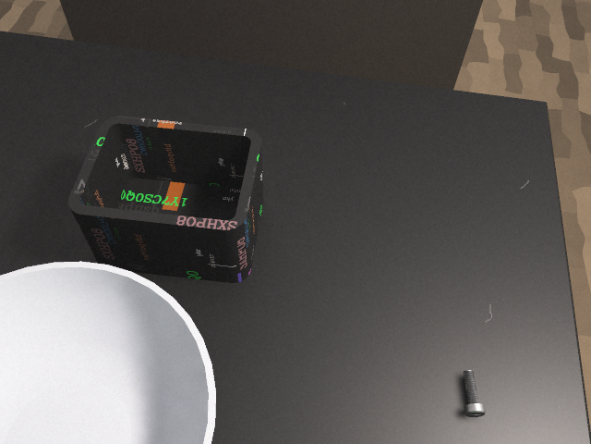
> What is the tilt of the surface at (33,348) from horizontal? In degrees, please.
43
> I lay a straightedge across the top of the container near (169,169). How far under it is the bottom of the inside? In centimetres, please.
4.6
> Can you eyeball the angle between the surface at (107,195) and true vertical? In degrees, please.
0
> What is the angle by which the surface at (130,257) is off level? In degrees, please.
90
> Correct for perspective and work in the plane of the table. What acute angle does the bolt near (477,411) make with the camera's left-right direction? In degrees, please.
89
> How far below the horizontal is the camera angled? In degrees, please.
55
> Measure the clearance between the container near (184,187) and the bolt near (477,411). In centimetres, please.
12.1
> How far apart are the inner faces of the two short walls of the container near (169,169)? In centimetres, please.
7.6
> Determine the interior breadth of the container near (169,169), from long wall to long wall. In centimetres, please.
5.5
